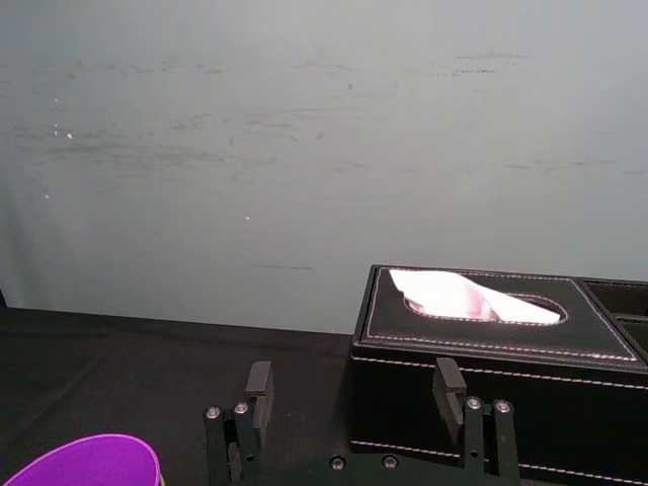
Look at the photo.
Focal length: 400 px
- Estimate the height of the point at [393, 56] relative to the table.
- It's 28.2 centimeters up.
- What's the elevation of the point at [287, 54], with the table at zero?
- It's 28.9 centimeters up.
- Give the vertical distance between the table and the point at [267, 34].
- It's 31.7 centimeters up.
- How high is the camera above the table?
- It's 25.1 centimeters up.
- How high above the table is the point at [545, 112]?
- It's 20.7 centimeters up.
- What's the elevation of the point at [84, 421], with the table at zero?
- It's 0.0 centimeters up.
